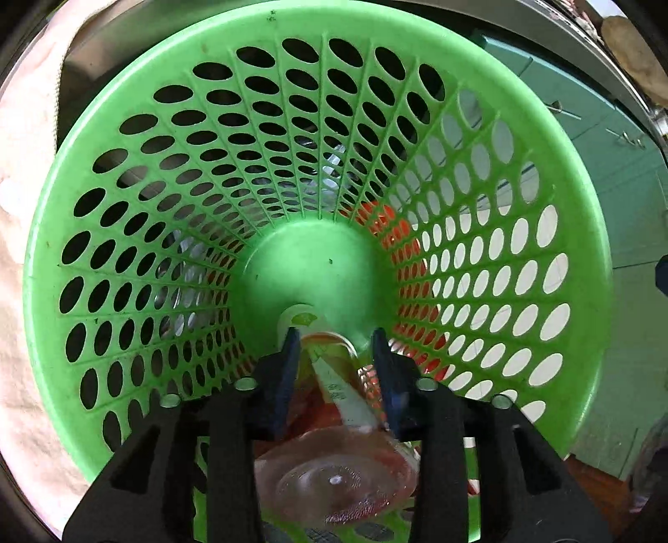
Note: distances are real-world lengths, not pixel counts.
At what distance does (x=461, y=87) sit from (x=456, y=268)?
0.374ft

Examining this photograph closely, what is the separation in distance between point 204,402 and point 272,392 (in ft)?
0.076

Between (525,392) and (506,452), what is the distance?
0.062 meters

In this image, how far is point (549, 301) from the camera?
3.33 inches

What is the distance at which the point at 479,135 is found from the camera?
0.091 meters

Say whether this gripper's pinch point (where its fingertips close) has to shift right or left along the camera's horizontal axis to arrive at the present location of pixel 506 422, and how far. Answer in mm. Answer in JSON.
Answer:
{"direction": "right", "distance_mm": 49}

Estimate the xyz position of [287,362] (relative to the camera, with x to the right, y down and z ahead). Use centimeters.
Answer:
(-1.8, 3.4, 8.9)

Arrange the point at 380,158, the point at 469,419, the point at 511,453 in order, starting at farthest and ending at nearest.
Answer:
the point at 380,158
the point at 469,419
the point at 511,453

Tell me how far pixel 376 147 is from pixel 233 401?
153 mm

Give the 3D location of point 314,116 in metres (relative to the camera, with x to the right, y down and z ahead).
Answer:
(-0.012, -0.090, 0.132)

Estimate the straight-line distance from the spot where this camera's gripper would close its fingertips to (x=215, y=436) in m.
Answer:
0.086

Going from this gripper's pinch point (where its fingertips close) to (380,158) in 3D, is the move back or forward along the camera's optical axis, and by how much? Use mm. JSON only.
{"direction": "forward", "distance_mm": 24}

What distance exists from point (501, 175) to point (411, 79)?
2.37 inches

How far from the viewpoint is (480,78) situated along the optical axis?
0.226 feet

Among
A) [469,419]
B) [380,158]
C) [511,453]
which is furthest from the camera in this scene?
[380,158]

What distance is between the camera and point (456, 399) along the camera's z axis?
0.066 meters

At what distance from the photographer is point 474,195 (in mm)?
119

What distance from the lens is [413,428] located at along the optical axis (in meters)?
0.062

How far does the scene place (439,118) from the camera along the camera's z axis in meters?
0.101

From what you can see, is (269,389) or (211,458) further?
(269,389)

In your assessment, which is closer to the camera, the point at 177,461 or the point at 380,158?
the point at 177,461

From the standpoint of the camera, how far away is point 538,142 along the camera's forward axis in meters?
0.068

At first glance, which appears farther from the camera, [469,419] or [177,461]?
[469,419]

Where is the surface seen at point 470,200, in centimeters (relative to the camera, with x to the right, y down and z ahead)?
(7.4, -3.8, 12.4)

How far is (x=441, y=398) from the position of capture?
0.222 feet

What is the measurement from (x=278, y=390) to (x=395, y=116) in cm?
13.7

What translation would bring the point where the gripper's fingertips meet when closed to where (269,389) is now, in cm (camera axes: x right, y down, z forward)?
(-2.1, 0.3, -5.7)
